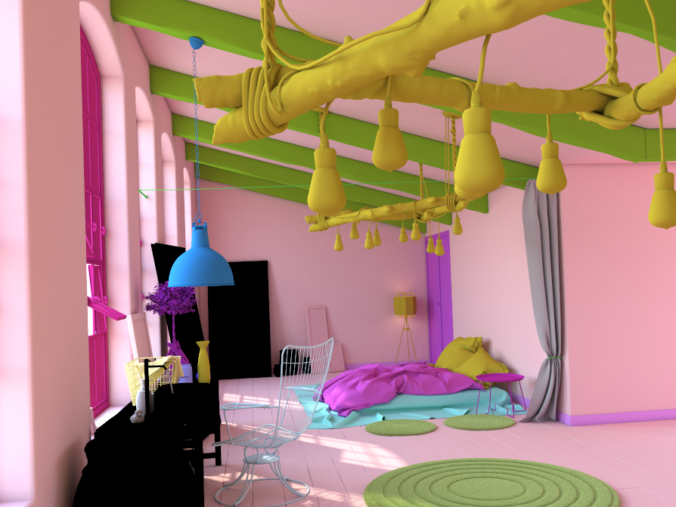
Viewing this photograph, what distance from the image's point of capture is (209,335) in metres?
12.6

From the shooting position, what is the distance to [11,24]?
3.23 meters

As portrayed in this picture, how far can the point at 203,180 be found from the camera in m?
13.0

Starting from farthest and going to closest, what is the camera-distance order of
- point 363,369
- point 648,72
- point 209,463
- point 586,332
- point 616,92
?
point 363,369, point 586,332, point 209,463, point 648,72, point 616,92

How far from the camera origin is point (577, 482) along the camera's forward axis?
514 centimetres

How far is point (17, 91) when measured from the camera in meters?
3.22

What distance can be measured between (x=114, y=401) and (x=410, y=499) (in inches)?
103

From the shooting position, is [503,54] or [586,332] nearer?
[503,54]

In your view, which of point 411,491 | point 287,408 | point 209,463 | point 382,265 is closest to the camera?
point 411,491

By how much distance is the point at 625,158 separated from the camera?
5.92m

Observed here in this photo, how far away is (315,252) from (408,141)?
5803 millimetres

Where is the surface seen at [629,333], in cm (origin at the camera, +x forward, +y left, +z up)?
(752, -330, -91)

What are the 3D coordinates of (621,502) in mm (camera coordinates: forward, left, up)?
(4806, -2068, -1817)

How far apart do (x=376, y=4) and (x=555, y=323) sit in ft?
14.4

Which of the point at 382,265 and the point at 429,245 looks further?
the point at 382,265

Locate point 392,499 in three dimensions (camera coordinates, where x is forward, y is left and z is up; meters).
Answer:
(4.94, -0.40, -1.83)

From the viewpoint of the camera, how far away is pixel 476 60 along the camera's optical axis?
5268 millimetres

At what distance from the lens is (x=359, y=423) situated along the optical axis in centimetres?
797

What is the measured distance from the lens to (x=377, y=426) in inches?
300

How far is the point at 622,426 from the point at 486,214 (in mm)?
3745

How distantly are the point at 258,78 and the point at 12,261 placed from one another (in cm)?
193

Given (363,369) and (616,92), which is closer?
(616,92)

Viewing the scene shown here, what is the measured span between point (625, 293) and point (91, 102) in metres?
5.89
